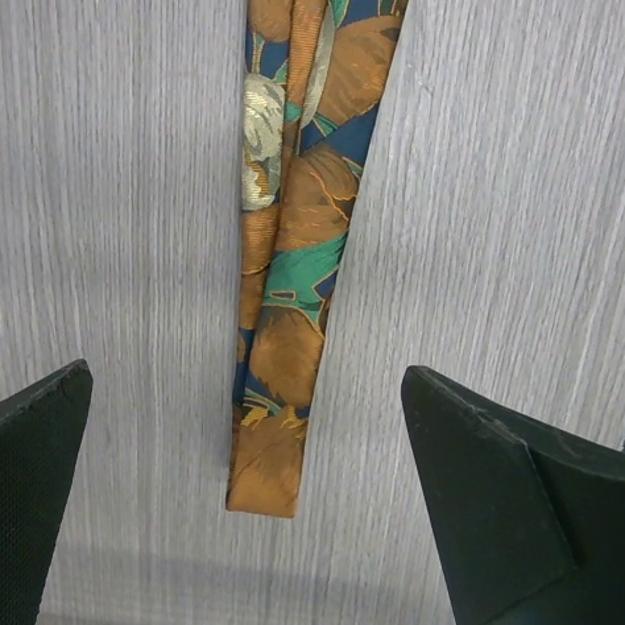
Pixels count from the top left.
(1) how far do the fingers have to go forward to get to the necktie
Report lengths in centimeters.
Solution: 12 cm forward.
